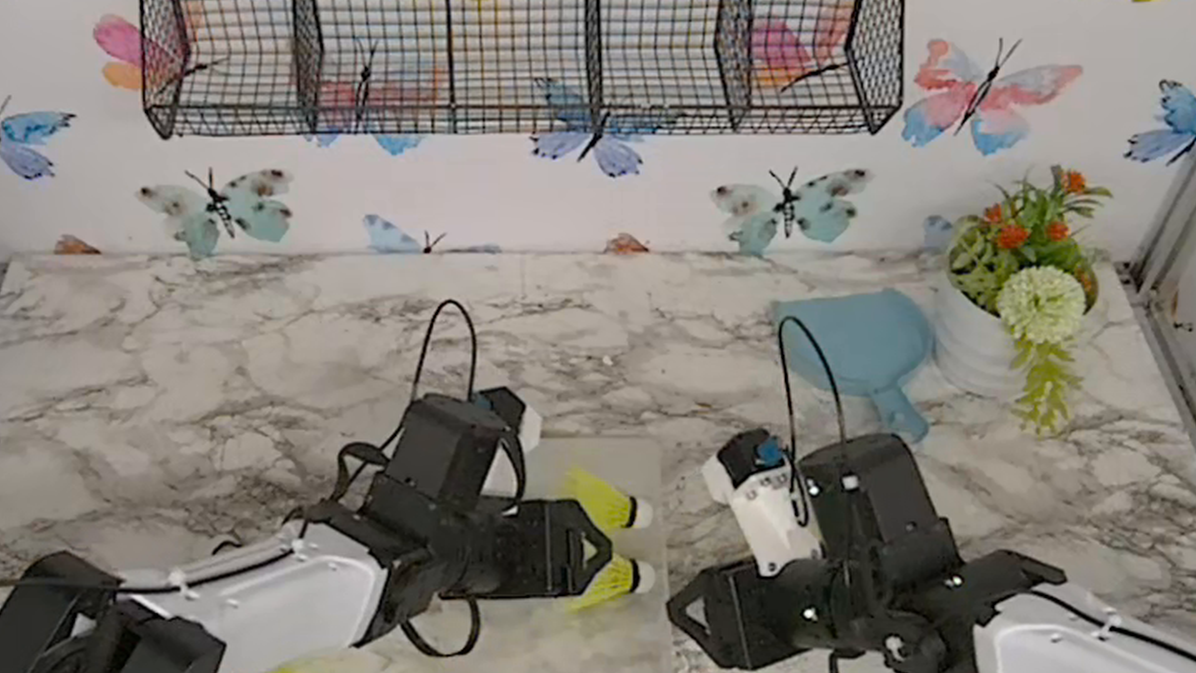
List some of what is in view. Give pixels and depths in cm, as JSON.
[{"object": "white potted artificial plant", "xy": [1023, 275], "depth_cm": 101.5}]
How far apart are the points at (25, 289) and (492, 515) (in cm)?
62.5
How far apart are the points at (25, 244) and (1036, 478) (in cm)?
97.3
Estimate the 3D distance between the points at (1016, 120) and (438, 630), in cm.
69.3
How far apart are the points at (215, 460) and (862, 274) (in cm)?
65.0
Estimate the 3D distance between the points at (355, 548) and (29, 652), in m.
0.213
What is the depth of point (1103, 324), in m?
1.198
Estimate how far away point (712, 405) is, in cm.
113.4
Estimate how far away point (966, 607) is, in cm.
64.6
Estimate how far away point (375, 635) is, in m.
0.718
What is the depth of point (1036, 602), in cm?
60.8
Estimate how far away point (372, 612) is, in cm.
69.6
